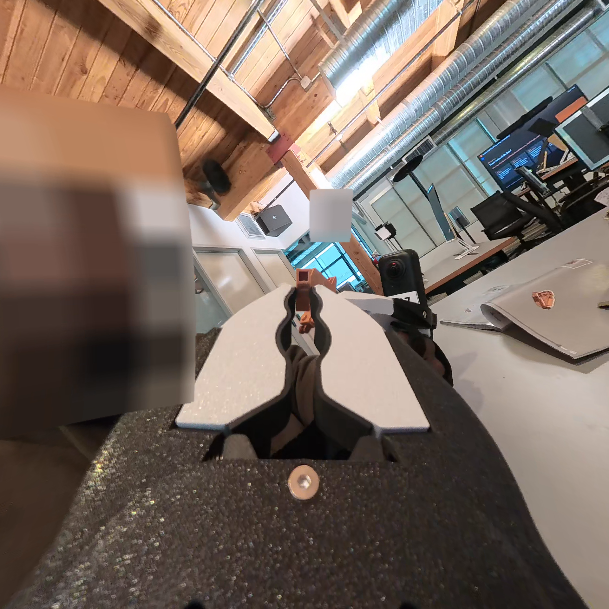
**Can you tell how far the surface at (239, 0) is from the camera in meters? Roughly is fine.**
2.1 m

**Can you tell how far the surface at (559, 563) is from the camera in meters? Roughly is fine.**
0.1 m

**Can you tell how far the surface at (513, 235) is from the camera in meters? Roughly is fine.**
3.7 m

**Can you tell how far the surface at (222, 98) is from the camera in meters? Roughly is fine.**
2.3 m

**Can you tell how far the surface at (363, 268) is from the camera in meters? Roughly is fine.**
3.0 m

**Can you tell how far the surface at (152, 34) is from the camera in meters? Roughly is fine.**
1.7 m

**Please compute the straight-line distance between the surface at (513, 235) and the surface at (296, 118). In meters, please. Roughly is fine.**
3.4 m

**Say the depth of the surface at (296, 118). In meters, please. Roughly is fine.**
3.0 m

